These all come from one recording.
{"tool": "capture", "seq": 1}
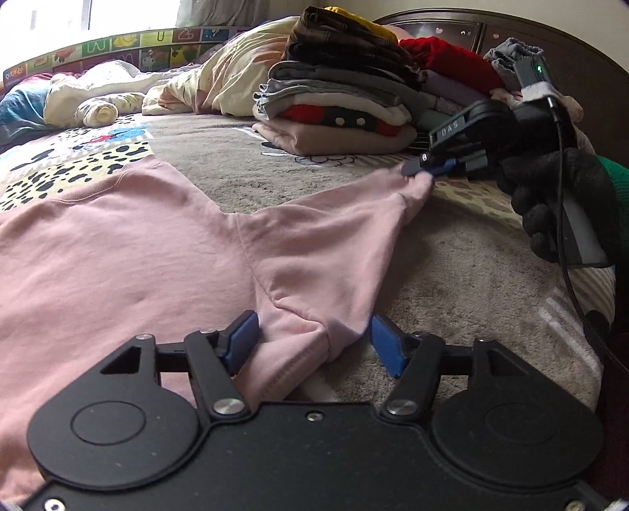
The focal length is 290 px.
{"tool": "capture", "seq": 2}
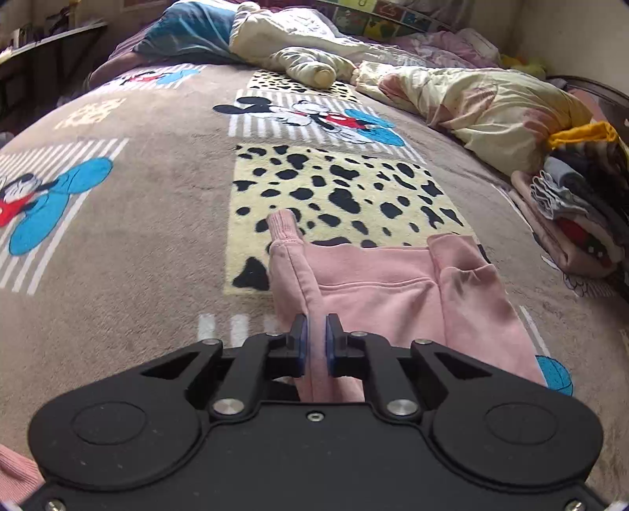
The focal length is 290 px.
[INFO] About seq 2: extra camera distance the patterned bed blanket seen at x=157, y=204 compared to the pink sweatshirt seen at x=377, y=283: 1.4 inches
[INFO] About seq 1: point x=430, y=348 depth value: 3.4 inches
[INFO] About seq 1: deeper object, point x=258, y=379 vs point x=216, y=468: point x=258, y=379
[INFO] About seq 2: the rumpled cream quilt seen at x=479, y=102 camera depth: 21.2 inches
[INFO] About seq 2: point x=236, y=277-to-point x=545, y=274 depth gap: 4.1 inches
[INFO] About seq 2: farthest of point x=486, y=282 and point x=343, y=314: point x=486, y=282
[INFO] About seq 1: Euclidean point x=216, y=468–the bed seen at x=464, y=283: 7.7 inches
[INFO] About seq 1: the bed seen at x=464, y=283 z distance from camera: 7.5 inches
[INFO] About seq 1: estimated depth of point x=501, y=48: 14.5 inches
